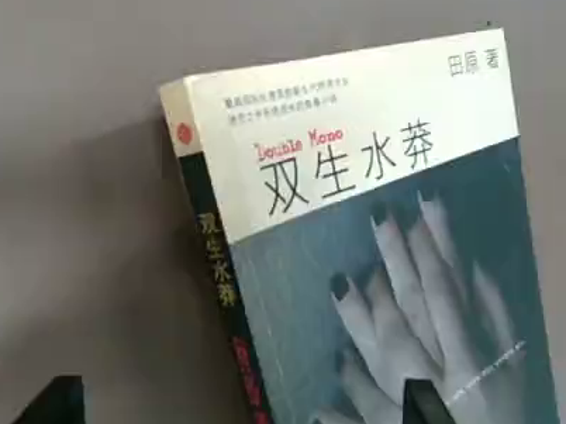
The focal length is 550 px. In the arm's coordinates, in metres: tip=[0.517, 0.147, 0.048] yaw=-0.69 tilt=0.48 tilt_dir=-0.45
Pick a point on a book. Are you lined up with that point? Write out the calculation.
Book: at (355, 190)
Spot straight below the gripper: (194, 345)
Error right in the picture ≈ 0.050 m
Error up in the picture ≈ 0.057 m
Picture right, in the arm's axes = (cos(yaw), sin(yaw)) = (cos(-0.69), sin(-0.69)) = (0.771, -0.637)
Picture up, in the arm's axes = (-sin(yaw), cos(yaw)) = (0.637, 0.771)
Move = error right · picture right + error up · picture up = 0.050 · (0.771, -0.637) + 0.057 · (0.637, 0.771) = (0.075, 0.012) m
New position = tip + move = (0.517, 0.147) + (0.075, 0.012) = (0.592, 0.159) m
Distance to move = √(0.075² + 0.012²) = 0.076 m
Lined up (within 0.02 m)? 0.076 ≥ 0.02, so no
